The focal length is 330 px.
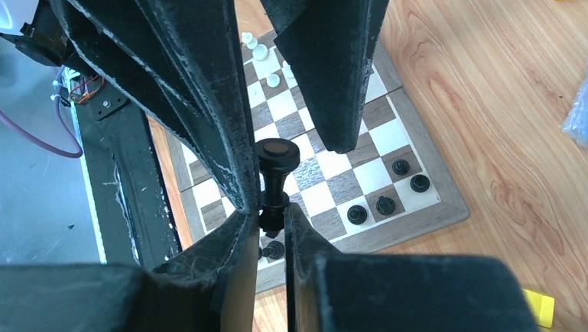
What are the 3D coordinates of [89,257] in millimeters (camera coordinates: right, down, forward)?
(-298, 133, 465)

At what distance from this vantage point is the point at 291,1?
0.118 meters

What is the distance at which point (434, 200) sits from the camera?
31.4cm

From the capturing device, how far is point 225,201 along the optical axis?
15.12 inches

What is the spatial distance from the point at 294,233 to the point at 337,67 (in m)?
0.059

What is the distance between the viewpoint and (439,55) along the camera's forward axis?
1.184 ft

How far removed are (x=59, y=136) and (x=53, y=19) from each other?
20.3 cm

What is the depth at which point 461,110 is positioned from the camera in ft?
1.128

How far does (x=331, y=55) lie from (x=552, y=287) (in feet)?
1.034

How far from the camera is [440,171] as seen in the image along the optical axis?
31.7 centimetres

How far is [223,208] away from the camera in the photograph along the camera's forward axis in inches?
15.07

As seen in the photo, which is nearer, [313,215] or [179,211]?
[313,215]

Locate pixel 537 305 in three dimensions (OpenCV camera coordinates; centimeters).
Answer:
(20.3, 11.7, 27.6)

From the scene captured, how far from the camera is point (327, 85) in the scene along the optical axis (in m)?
0.123

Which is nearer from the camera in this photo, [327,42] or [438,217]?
[327,42]

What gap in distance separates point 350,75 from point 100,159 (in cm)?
49.2

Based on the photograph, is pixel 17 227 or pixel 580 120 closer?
pixel 580 120

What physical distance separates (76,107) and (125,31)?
0.545 metres

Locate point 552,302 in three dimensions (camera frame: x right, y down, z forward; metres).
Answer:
(0.212, 0.112, 0.272)

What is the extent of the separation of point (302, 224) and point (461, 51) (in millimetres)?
332

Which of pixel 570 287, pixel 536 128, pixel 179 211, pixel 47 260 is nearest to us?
pixel 570 287

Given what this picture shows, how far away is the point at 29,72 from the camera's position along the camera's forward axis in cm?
59.0

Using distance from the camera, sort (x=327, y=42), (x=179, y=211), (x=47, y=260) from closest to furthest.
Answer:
(x=327, y=42)
(x=179, y=211)
(x=47, y=260)
